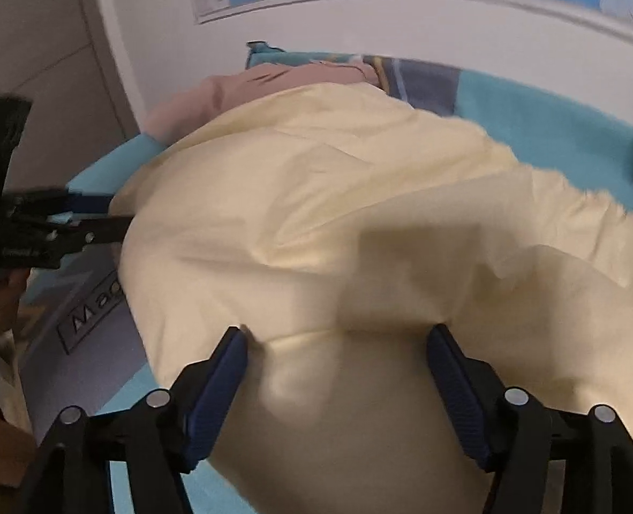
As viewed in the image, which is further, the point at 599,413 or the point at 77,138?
the point at 77,138

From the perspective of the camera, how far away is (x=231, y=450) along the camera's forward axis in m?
0.095

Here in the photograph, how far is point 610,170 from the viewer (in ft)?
0.690

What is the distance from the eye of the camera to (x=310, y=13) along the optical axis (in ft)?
1.423

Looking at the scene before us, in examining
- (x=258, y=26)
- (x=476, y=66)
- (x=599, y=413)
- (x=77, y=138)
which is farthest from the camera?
(x=77, y=138)

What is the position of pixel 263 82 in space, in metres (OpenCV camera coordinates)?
(-0.071, -0.223, 0.374)

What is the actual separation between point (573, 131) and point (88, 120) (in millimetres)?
1406

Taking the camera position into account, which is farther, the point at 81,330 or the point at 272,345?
the point at 81,330

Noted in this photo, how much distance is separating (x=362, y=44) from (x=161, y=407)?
509mm

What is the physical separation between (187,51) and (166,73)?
7.12 inches

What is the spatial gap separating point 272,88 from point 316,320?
332 millimetres

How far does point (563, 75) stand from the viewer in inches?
9.95

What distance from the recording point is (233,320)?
0.120m

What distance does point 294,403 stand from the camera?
0.331 ft

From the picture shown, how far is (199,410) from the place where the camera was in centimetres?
7.2

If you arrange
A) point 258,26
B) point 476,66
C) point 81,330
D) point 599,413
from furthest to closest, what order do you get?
point 258,26
point 476,66
point 81,330
point 599,413

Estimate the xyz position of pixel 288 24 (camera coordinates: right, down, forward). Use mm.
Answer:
(-56, -408, 473)

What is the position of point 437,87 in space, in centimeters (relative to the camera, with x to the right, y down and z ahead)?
(15.0, -21.6, 35.6)

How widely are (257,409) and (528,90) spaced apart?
1.342 feet

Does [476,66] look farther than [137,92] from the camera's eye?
No

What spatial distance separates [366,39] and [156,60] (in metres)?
0.758

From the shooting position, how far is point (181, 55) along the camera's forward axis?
0.710 metres

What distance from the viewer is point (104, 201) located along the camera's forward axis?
260 mm
